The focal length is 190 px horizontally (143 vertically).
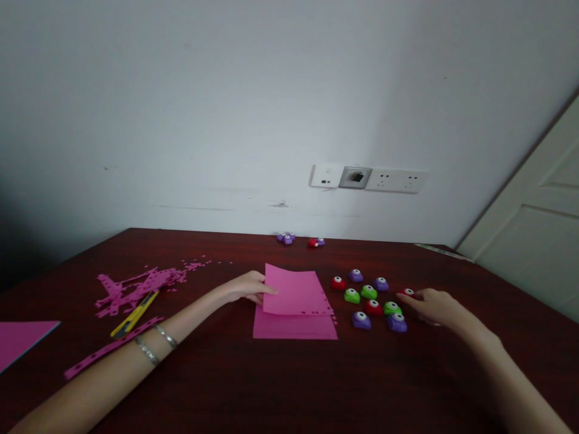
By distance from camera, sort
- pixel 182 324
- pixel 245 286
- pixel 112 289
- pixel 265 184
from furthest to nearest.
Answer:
pixel 265 184 > pixel 112 289 > pixel 245 286 > pixel 182 324

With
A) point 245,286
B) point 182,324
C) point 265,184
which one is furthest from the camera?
point 265,184

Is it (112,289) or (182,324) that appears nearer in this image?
(182,324)

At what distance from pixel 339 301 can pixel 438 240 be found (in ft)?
1.791

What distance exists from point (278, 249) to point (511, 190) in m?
0.741

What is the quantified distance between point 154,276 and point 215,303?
0.242 m

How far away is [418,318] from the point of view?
40.6cm

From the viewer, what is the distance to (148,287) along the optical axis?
16.06 inches

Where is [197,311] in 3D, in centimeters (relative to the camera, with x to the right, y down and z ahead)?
(-14.9, 20.2, 29.3)

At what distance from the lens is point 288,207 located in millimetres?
643

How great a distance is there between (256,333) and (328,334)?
13.0cm

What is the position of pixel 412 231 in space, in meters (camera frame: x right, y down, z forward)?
(0.432, 0.066, 0.704)

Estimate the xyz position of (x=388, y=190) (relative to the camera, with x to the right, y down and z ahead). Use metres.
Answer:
(0.315, -0.112, 0.624)

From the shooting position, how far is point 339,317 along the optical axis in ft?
1.278

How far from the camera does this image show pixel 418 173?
0.590m

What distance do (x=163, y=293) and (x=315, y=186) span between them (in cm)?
54.8

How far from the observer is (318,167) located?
22.33 inches

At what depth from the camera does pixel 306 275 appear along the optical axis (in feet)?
1.598

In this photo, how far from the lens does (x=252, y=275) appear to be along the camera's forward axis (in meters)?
0.405

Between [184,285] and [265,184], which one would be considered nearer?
[184,285]

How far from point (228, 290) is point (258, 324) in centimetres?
10.7

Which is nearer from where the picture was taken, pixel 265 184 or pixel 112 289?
pixel 112 289

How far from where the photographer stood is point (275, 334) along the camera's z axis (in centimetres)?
33.8
